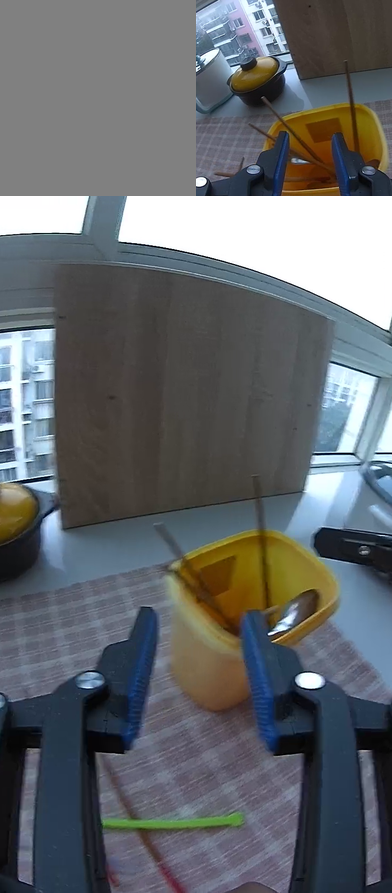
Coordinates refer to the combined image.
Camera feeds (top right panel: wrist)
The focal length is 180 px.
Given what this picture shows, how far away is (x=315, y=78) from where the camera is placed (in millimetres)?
525

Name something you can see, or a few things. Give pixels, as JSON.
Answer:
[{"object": "dark chopstick", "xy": [351, 102]}]

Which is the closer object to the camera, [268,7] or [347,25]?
[347,25]

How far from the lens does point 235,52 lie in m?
0.694

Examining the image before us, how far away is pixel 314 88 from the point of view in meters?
0.495

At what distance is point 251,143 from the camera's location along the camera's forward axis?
426 mm

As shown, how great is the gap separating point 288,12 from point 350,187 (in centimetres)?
43.9

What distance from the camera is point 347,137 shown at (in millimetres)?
267

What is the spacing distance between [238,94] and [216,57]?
17.5 cm

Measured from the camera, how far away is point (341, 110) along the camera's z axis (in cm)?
23.5

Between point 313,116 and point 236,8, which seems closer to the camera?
point 313,116

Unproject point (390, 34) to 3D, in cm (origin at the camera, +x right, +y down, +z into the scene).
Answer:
(24.8, -16.2, 39.3)

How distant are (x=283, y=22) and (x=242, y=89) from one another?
8.38 inches

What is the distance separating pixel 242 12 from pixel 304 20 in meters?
0.274

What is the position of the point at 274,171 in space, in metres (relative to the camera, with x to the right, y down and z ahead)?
(-0.010, 0.036, 0.083)

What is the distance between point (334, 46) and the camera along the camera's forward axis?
0.454 meters

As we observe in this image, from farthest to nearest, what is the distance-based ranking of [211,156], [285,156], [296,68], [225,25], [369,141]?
[225,25] > [296,68] > [211,156] > [369,141] > [285,156]

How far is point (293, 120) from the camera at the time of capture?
0.250 m
